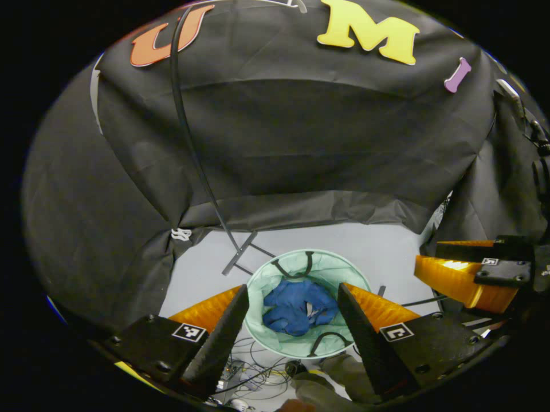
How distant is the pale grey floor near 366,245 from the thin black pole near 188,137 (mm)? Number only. 960
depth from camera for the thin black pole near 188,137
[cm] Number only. 39.5
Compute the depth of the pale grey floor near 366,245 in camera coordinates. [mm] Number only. 873
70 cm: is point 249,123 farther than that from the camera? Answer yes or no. no
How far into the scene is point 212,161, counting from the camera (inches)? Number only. 23.9
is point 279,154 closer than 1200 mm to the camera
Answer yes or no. yes
